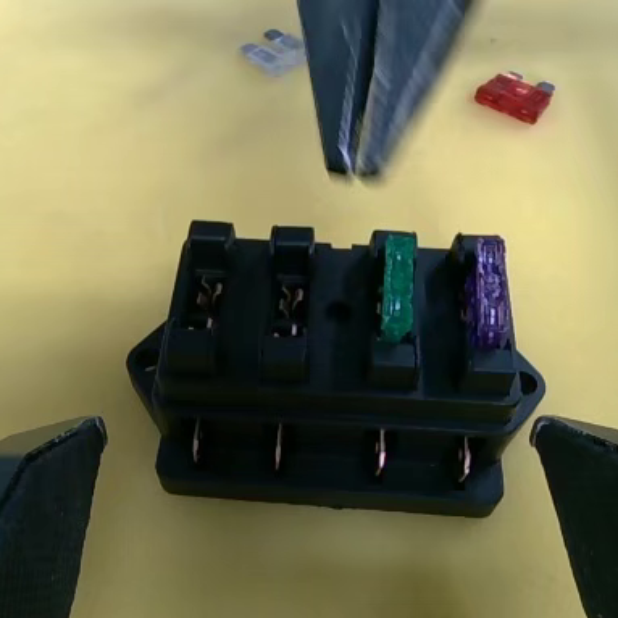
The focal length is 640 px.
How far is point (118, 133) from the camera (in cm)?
17.3
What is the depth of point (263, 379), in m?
0.104
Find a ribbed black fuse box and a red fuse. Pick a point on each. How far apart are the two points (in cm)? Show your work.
Ribbed black fuse box: pixel (333, 370), depth ~ 10.4 cm
Red fuse: pixel (513, 96), depth ~ 17.0 cm
Offset across the image ~ 9.5 cm
Depth offset = 17.0 - 10.4 = 6.6 cm
Total distance = sqrt(offset across the image**2 + depth offset**2) = sqrt(9.5**2 + 6.6**2) = 11.6 cm
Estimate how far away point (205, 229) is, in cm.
11.3
